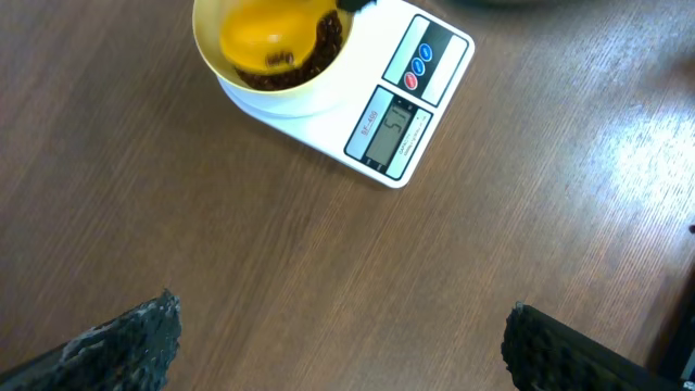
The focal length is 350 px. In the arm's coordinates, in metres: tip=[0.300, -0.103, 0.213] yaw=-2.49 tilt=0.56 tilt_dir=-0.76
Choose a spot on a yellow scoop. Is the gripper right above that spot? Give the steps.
Yellow scoop: at (268, 26)
Spot straight below the gripper: (371, 258)
Gap right in the picture ≈ -0.071 m
Gap up in the picture ≈ 0.169 m
Picture right, in the arm's axes = (cos(yaw), sin(yaw)) = (cos(-2.49), sin(-2.49)) = (-0.795, -0.606)
Picture up, in the arm's axes = (-sin(yaw), cos(yaw)) = (0.606, -0.795)
Move = gap right * picture right + gap up * picture up = -0.071 * (-0.795, -0.606) + 0.169 * (0.606, -0.795) = (0.159, -0.091) m
Goal = tip + move = (0.300, -0.103) + (0.159, -0.091) = (0.459, -0.194) m
Length of the move = sqrt(0.159^2 + (-0.091)^2) = 0.183 m
Lined up (within 0.02 m)? 0.183 >= 0.02, so no
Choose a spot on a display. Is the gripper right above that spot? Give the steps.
Display: at (394, 124)
Spot straight below the gripper: (371, 258)
Gap right in the picture ≈ 0.021 m
Gap up in the picture ≈ 0.118 m
Picture right, in the arm's axes = (cos(yaw), sin(yaw)) = (cos(-2.49), sin(-2.49)) = (-0.795, -0.606)
Picture up, in the arm's axes = (-sin(yaw), cos(yaw)) = (0.606, -0.795)
Move = gap right * picture right + gap up * picture up = 0.021 * (-0.795, -0.606) + 0.118 * (0.606, -0.795) = (0.055, -0.107) m
Goal = tip + move = (0.300, -0.103) + (0.055, -0.107) = (0.355, -0.210) m
Length of the move = sqrt(0.055^2 + (-0.107)^2) = 0.120 m
Lined up (within 0.02 m)? 0.120 >= 0.02, so no
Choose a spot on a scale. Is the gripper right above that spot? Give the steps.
Scale: at (380, 101)
Spot straight below the gripper: (371, 258)
Gap right in the picture ≈ 0.008 m
Gap up in the picture ≈ 0.137 m
Picture right, in the arm's axes = (cos(yaw), sin(yaw)) = (cos(-2.49), sin(-2.49)) = (-0.795, -0.606)
Picture up, in the arm's axes = (-sin(yaw), cos(yaw)) = (0.606, -0.795)
Move = gap right * picture right + gap up * picture up = 0.008 * (-0.795, -0.606) + 0.137 * (0.606, -0.795) = (0.077, -0.114) m
Goal = tip + move = (0.300, -0.103) + (0.077, -0.114) = (0.377, -0.217) m
Length of the move = sqrt(0.077^2 + (-0.114)^2) = 0.138 m
Lined up (within 0.02 m)? 0.138 >= 0.02, so no
